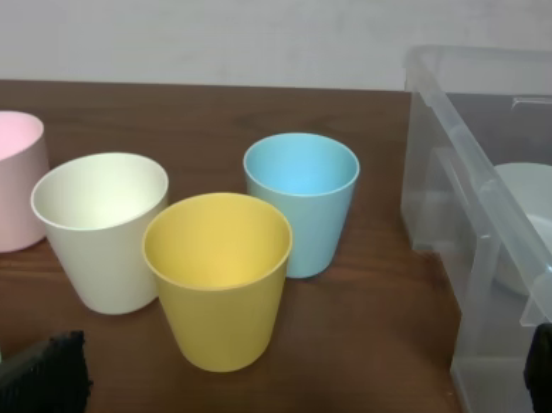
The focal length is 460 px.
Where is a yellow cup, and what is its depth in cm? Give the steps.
Position in the image: (217, 239)
Edges: (200, 195), (258, 357)
Span in pixels = √((258 − 200)² + (357 − 195)²) = 172 px
True span ≈ 10.0 cm
Distance = focal length × true span / span in pixels = 460 × 10.0 / 172 = 26.7 cm
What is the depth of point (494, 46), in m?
0.580
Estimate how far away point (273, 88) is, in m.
0.602
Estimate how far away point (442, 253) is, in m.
0.346
